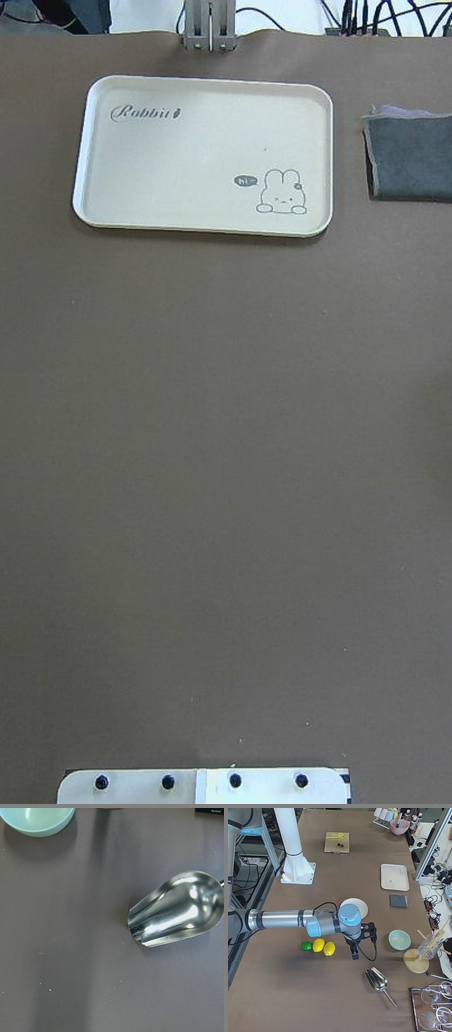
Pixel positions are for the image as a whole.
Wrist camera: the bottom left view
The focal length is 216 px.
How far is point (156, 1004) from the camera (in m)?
0.346
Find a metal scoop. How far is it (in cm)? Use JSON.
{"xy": [176, 908], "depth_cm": 33.9}
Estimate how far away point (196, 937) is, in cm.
35.7
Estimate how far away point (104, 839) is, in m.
0.387
